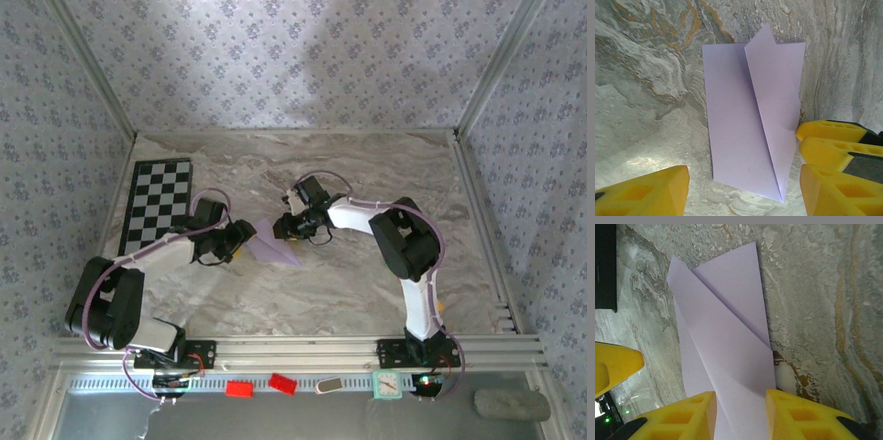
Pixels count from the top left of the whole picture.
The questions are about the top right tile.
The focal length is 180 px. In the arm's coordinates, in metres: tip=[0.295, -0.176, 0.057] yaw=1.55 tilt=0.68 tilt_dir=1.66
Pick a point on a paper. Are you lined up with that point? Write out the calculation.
Paper: pixel (748, 130)
Spot straight below the gripper: (705, 139)
Error right in the image ≈ 0.038 m
Error up in the image ≈ -0.005 m (as if seen from straight overhead; perspective puts the point's pixel above the landing spot)
Image right, in the arm's axes = (cos(yaw), sin(yaw)) = (cos(1.55), sin(1.55)) = (0.021, 1.000)
Image up, in the arm's axes = (-sin(yaw), cos(yaw)) = (-1.000, 0.021)
Move = error right · image right + error up · image up = 0.038 · (0.021, 1.000) + (-0.005) · (-1.000, 0.021) = (0.006, 0.038) m
Target = tip + move = (0.295, -0.176) + (0.006, 0.038) = (0.301, -0.138) m
Distance to move = √(0.006² + 0.038²) = 0.038 m
Lined up (within 0.02 m)? 0.038 ≥ 0.02, so no
